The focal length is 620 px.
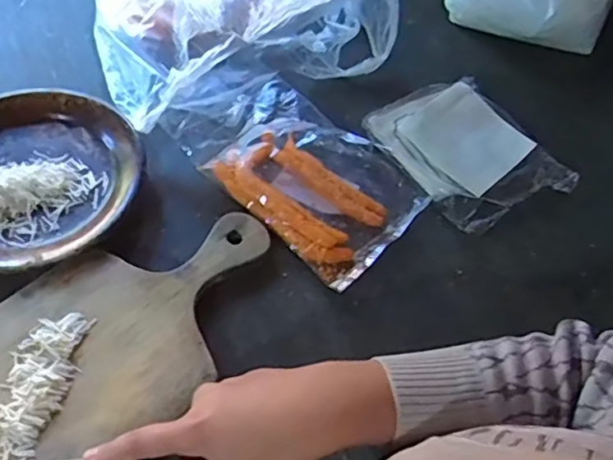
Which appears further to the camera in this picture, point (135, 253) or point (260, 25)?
point (260, 25)

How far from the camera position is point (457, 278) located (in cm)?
51.5

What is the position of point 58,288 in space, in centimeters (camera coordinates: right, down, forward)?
(-19.0, 4.5, 47.2)

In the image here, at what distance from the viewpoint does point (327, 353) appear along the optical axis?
0.48 meters

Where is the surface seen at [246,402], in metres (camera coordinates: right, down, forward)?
(-0.035, 0.101, 0.360)

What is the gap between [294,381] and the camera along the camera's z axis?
0.36 m

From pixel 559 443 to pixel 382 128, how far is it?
0.35 m

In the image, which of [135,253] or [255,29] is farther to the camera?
[255,29]

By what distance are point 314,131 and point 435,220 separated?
141 mm

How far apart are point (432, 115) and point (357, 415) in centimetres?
34.5

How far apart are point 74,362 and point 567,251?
0.42 m

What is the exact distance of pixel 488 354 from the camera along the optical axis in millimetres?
400

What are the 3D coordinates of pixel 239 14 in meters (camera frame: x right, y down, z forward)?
(-0.064, -0.205, 0.586)

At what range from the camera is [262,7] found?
0.61 metres

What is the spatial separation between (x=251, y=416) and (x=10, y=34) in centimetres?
50.7

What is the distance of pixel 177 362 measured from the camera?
1.476 ft

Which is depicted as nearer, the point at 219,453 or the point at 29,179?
the point at 219,453

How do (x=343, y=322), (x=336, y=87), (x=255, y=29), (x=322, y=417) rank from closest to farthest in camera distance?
(x=322, y=417)
(x=343, y=322)
(x=255, y=29)
(x=336, y=87)

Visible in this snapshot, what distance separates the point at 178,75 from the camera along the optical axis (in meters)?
0.53

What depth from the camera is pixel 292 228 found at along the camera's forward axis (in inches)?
20.36

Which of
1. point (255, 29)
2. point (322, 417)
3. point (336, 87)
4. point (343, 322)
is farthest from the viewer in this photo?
point (336, 87)

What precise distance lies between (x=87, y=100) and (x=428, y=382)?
0.40 m

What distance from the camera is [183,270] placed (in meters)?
0.49
